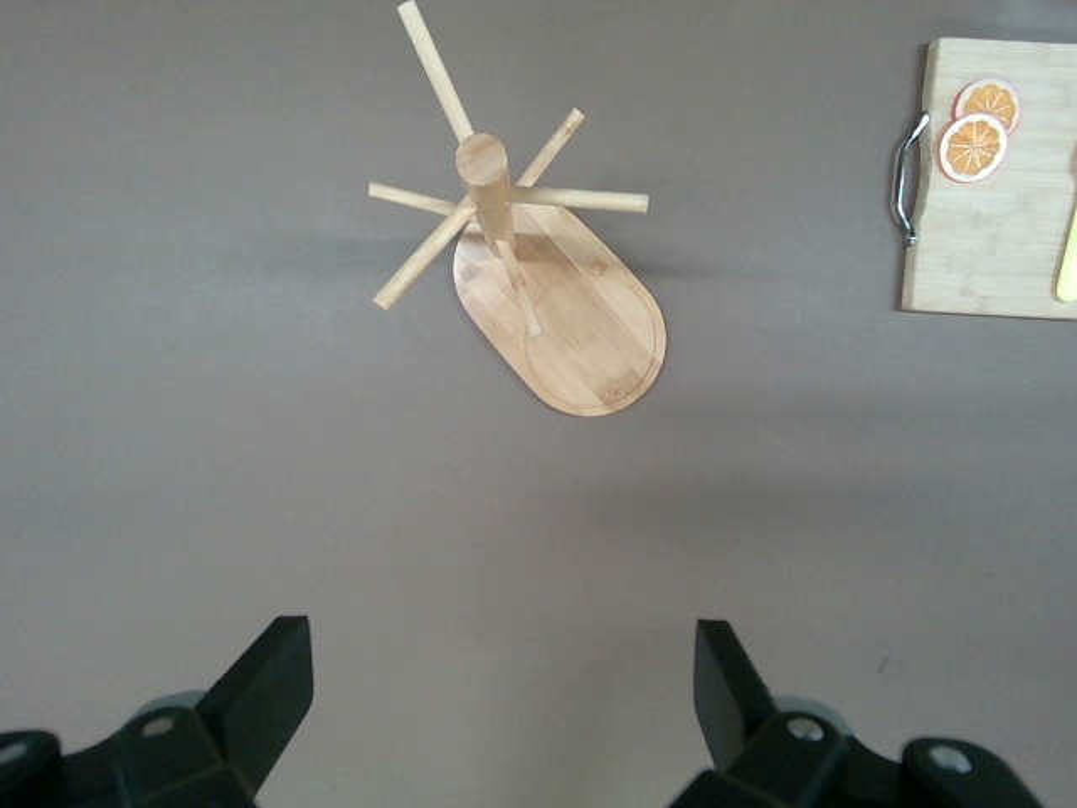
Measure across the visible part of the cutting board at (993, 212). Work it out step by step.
Actual size ≈ 23.8 cm
Edges: (989, 313), (1001, 41)
Apparent size = √((1001 − 989)² + (313 − 41)²) = 272 px
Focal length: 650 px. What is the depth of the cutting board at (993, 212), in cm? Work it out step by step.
Depth = focal length × actual size / apparent size = 650 × 23.8 / 272 = 56.9 cm
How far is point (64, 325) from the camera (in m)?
0.587
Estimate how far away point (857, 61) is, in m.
0.586
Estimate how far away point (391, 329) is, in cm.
59.8
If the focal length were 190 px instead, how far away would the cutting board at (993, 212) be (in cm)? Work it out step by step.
Depth = focal length × actual size / apparent size = 190 × 23.8 / 272 = 16.6 cm
